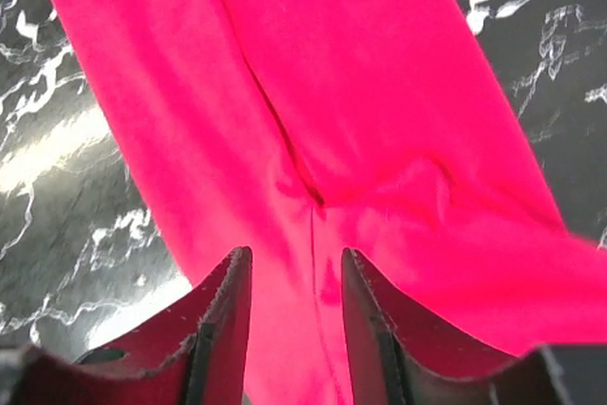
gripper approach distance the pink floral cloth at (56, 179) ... No pink floral cloth in view.
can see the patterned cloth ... No.
distance, fingertips to the pink cloth at (335, 44) ... 0.168 m.
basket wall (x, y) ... Not in this picture.
